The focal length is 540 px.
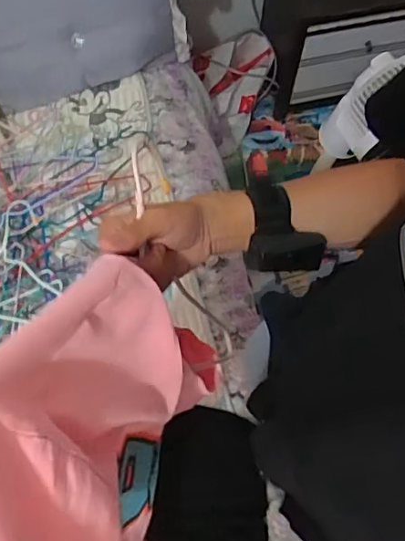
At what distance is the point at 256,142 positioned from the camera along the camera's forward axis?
5.379 ft

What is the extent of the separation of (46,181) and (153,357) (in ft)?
2.31

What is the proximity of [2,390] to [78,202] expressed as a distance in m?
0.77

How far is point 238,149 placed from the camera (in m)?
1.64

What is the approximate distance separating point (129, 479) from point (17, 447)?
9.36 inches

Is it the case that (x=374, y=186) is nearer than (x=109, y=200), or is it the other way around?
(x=374, y=186)

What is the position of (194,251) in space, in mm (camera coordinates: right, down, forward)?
(-7, -17, 479)

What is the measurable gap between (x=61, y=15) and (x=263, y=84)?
66.4 cm

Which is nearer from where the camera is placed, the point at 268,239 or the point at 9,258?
the point at 268,239

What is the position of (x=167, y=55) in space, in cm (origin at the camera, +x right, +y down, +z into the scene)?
(-8.0, -49.1, 120.2)

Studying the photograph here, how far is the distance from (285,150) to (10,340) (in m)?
1.44

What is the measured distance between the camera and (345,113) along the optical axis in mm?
930

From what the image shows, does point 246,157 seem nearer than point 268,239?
No

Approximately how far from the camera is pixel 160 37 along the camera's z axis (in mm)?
1162

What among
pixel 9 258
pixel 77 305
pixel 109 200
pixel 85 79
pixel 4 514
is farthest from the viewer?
pixel 85 79

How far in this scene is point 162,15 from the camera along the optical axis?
112.9 centimetres

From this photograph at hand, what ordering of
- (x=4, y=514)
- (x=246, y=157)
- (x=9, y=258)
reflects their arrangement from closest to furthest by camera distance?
(x=4, y=514) < (x=9, y=258) < (x=246, y=157)

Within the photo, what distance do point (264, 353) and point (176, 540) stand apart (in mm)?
348

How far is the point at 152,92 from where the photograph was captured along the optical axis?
117.3cm

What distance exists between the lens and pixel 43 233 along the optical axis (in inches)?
39.85

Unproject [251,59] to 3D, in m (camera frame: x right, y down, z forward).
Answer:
(0.143, -0.620, 1.541)

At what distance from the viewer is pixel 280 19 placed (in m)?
1.59

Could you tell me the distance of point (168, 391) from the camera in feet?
1.40
